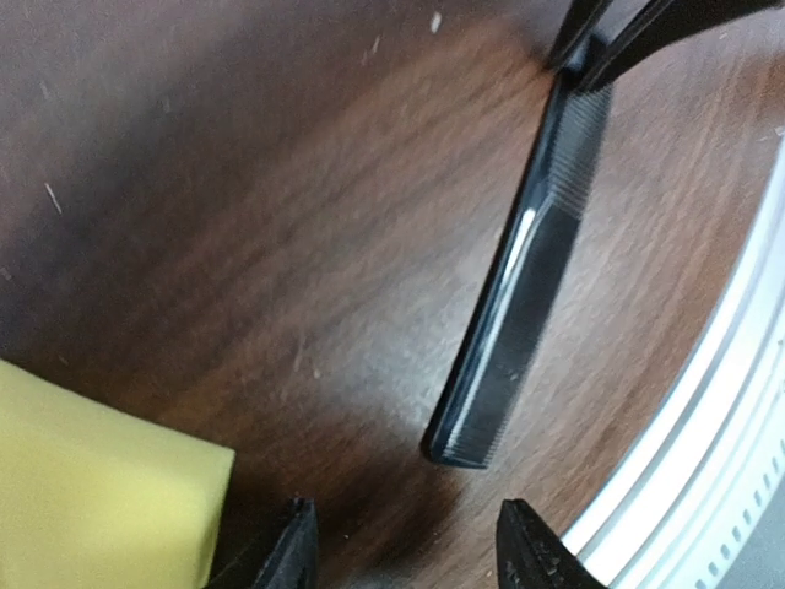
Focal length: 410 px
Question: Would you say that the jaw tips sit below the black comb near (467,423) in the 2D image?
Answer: Yes.

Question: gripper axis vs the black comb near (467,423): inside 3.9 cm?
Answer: Yes.

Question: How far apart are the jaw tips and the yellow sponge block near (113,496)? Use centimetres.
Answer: 6.9 cm.

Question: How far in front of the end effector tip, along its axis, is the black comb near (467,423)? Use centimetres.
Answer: 2.8 cm.

